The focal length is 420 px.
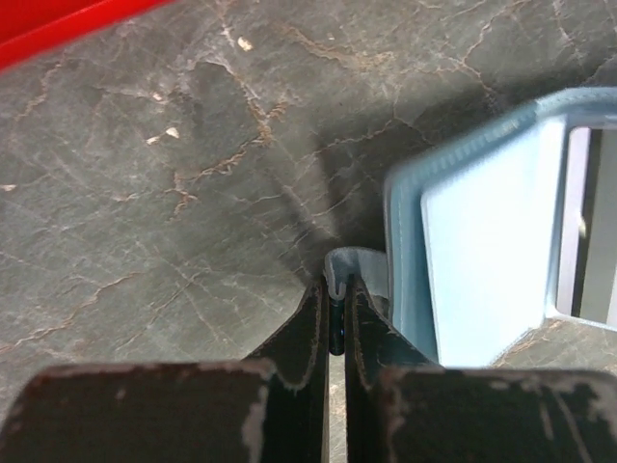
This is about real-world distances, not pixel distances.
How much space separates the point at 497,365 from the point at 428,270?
105 mm

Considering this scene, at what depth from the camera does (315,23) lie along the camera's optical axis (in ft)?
0.366

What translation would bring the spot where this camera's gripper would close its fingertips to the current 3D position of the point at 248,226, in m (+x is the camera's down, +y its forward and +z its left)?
(-0.021, -0.012, 0.030)

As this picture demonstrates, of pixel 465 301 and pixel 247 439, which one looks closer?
pixel 247 439

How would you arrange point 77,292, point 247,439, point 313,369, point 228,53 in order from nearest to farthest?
point 247,439
point 313,369
point 228,53
point 77,292

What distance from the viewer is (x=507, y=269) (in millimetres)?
134

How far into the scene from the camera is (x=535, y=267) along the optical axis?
0.143 m

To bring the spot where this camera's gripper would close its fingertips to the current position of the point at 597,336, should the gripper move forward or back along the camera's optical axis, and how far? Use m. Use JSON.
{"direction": "forward", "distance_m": 0.042}

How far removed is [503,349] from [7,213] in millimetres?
170

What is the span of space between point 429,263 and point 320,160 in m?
0.046

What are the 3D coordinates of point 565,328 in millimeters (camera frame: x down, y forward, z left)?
(45, 184, -120)

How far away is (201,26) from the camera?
10.9 centimetres

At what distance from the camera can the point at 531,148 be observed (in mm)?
119

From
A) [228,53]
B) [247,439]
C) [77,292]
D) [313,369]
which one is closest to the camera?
[247,439]

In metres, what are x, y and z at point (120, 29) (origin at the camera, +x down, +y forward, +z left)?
(-0.050, 0.107, 0.046)

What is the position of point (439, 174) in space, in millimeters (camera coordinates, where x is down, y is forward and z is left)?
(-15, 107, -35)

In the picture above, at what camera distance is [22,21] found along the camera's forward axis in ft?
0.245

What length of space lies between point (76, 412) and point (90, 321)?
12.7 cm

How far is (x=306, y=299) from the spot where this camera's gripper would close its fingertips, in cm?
3.3

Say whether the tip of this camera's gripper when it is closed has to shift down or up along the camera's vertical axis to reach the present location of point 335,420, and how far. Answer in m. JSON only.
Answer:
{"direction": "down", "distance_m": 0.021}

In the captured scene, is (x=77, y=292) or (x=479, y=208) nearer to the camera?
(x=479, y=208)

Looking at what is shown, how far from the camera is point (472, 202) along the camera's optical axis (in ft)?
0.373

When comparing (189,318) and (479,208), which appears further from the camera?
(189,318)

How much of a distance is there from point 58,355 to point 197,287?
0.054m

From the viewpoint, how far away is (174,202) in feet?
0.426

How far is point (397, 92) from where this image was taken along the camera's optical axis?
0.403 ft

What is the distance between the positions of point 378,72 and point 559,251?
9.1cm
